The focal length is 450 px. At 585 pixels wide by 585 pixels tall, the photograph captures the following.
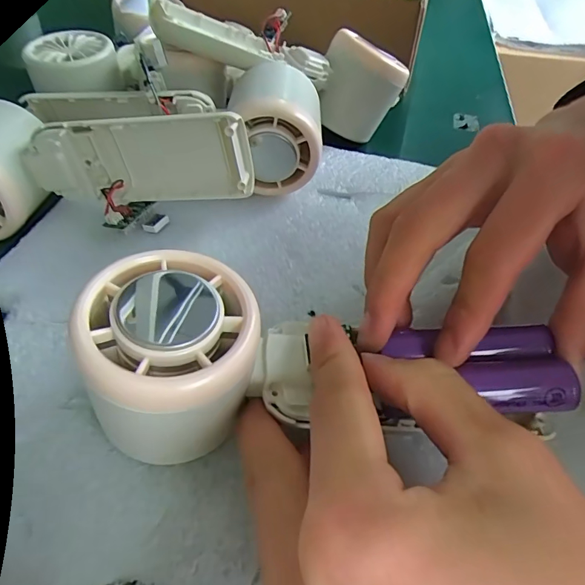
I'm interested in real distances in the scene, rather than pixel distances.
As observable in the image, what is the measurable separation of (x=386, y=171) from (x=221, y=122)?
12.6 centimetres

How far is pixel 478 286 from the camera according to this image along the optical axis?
148 mm

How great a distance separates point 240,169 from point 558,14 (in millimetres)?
1080

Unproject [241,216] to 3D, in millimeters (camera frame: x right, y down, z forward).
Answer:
(-28, -42, 250)

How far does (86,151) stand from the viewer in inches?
8.83

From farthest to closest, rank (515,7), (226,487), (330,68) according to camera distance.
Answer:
1. (515,7)
2. (330,68)
3. (226,487)

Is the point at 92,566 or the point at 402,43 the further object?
the point at 402,43

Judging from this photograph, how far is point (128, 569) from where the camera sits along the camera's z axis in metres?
0.137

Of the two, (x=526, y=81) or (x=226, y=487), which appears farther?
(x=526, y=81)

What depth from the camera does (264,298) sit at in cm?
21.2

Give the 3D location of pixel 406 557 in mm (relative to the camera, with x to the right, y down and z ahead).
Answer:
(21, 49, 83)

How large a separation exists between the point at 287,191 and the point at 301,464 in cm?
17.0

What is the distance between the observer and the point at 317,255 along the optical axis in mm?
234

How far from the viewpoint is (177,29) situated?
0.761 ft

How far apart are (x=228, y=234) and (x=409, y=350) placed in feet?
0.388

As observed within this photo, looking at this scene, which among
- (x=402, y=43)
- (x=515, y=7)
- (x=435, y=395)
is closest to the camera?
(x=435, y=395)

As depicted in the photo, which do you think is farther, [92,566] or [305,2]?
[305,2]

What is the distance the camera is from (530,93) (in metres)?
0.765

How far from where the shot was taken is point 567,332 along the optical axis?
164 mm

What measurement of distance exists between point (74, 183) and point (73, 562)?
17.0cm

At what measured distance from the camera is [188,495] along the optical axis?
151 mm

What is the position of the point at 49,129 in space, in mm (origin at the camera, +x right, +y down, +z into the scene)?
(-116, -78, 214)

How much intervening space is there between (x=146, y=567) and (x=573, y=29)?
124.1 cm
